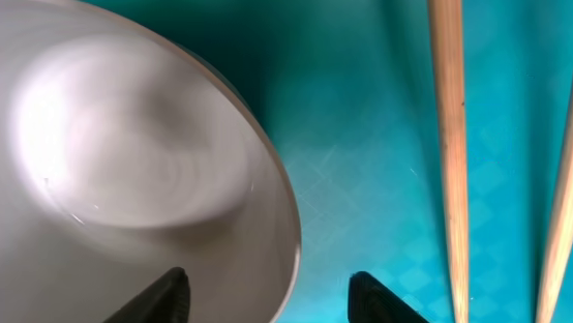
camera range to the grey bowl located at (94, 166): 0.126 m.
camera depth of the teal tray located at (354, 135): 0.124 m.
measured depth of the spot at (458, 53): 0.090 m.
closer one (the spot at (514, 230), the spot at (509, 31)): The spot at (509, 31).
estimated depth of the spot at (426, 312): 0.164 m.
Distance (the grey bowl located at (94, 166), the teal tray located at (354, 135)): 0.099 m.
3D dist the spot at (514, 230) to the spot at (430, 204): 0.039 m.
range to the spot at (430, 204): 0.137 m.
